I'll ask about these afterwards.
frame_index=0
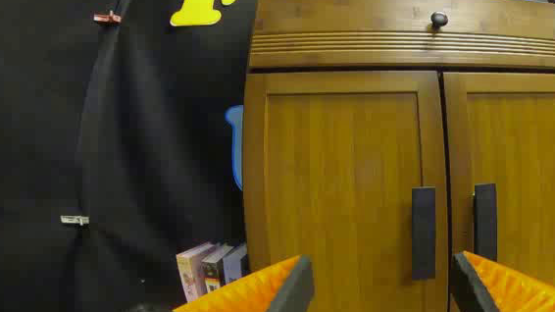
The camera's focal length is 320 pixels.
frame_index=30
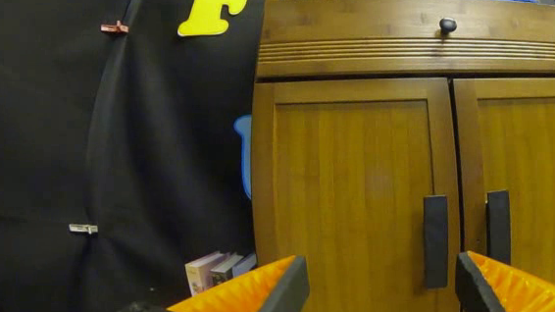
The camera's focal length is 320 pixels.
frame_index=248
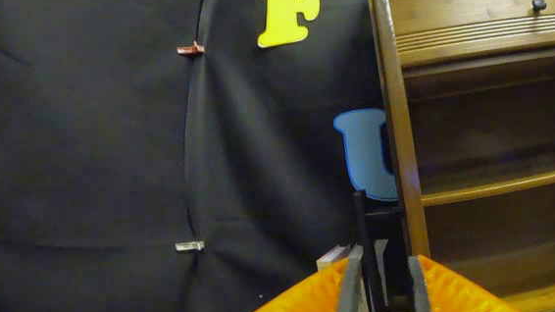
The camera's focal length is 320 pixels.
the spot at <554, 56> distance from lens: 12.9 in
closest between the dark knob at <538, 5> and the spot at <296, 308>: the spot at <296, 308>
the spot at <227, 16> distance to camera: 42.4 in
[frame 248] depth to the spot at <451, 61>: 16.1 in
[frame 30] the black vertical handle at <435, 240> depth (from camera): 13.4 in
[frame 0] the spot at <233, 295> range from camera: 4.5 in
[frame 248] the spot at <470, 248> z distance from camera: 27.1 in
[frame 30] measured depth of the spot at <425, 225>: 13.6 in
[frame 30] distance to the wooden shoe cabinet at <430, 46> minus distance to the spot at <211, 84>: -21.6 in
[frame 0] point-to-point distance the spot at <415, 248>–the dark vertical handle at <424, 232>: 1.1 in
